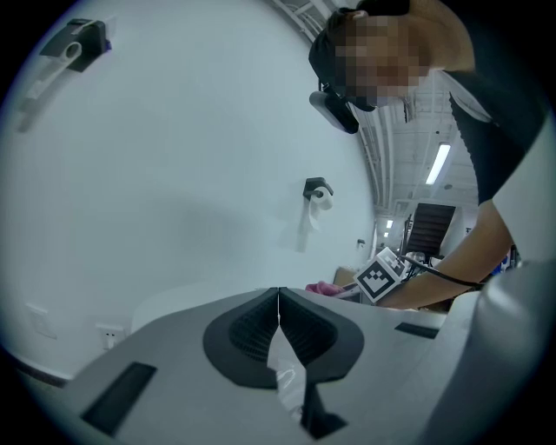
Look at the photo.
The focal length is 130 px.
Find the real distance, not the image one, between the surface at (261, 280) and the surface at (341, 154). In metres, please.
about 1.218 m
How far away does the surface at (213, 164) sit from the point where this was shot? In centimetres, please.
about 33.3 cm
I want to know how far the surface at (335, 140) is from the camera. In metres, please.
about 0.951 m
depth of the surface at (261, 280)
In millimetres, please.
about 505 mm
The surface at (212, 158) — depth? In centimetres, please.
about 32.9 cm
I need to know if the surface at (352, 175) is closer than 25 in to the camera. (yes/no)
no
